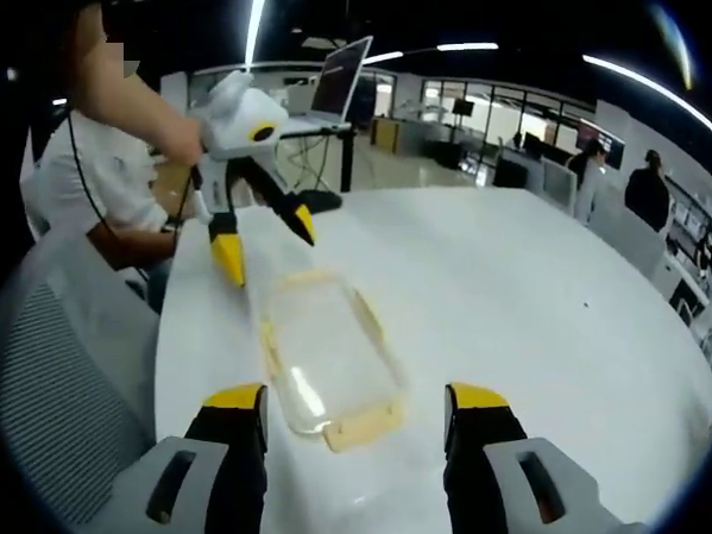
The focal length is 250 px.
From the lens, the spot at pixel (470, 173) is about 402 cm away.
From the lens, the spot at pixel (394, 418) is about 18 cm away.
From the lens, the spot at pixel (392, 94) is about 456 cm away.
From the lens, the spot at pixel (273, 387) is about 19 cm away.
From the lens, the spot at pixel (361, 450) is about 16 cm away.
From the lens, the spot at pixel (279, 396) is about 19 cm away.
